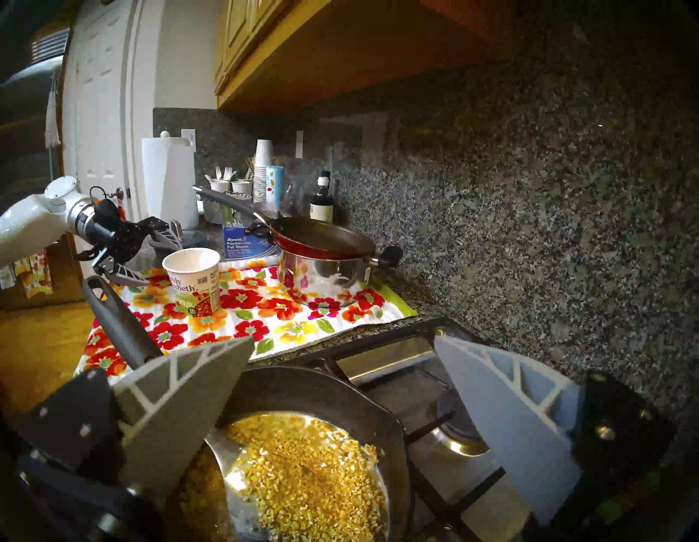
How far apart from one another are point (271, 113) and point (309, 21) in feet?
3.748

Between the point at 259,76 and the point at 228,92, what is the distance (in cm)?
39.0

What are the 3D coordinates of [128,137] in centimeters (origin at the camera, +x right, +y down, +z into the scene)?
(-113.9, -68.8, 119.0)

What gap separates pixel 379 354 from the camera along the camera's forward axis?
36.8cm

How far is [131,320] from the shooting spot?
16.9cm

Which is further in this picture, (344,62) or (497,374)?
(344,62)

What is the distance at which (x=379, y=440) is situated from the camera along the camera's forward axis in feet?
0.545

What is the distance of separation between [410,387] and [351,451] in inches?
5.96

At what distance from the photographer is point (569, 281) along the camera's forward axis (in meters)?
0.333

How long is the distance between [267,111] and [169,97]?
49.6cm

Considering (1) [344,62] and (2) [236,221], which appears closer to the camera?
(1) [344,62]

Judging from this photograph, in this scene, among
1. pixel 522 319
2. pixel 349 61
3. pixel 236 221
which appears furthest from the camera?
pixel 236 221

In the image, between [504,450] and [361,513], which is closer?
[504,450]

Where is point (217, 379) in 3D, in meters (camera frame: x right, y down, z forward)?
(-0.040, 0.035, 0.080)

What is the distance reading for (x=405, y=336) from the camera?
40.8 cm

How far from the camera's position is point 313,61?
1.692ft

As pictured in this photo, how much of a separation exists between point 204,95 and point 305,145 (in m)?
0.688

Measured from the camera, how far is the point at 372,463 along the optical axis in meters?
0.172

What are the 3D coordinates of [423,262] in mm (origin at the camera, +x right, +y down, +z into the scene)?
(172, -14, 577)

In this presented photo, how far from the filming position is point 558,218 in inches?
13.25

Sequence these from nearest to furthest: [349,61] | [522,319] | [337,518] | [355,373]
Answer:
[337,518], [355,373], [522,319], [349,61]

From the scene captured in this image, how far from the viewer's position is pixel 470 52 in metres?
0.361

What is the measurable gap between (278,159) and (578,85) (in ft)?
4.232
